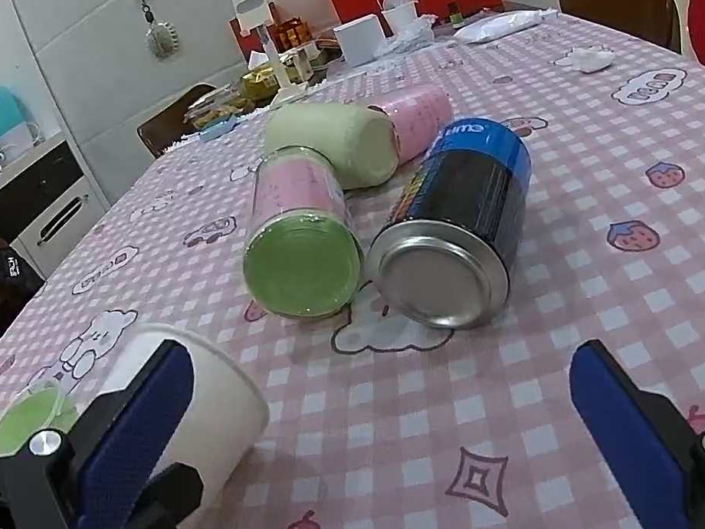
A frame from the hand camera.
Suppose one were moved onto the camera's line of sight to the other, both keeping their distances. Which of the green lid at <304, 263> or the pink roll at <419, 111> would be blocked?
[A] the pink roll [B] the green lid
A
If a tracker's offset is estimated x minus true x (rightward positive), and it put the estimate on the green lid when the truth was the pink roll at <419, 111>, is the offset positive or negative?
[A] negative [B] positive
A
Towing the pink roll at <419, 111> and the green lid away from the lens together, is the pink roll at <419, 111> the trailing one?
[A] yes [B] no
B
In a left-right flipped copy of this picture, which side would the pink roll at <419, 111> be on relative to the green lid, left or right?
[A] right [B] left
B
